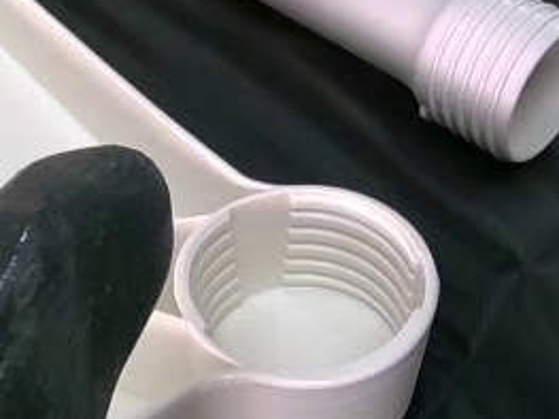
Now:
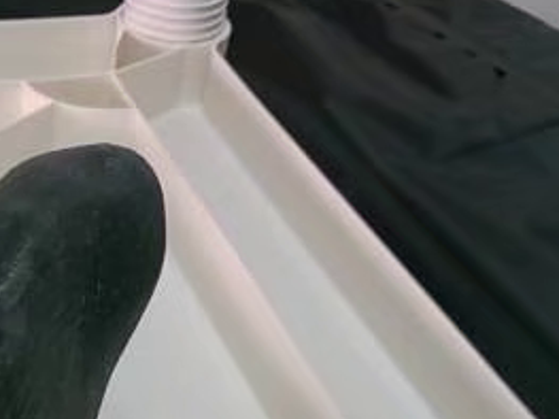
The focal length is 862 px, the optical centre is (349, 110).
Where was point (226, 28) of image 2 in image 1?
out of view
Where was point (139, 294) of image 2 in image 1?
on the gripper
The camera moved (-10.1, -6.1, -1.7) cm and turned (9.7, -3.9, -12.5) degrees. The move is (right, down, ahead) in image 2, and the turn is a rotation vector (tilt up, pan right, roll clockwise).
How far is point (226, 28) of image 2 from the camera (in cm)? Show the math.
In image 1: out of view, so can't triangulate
Depth ≈ 43.5 cm
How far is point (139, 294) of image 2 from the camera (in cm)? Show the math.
In image 1: it moves with the camera, so can't triangulate
Depth ≈ 9.5 cm
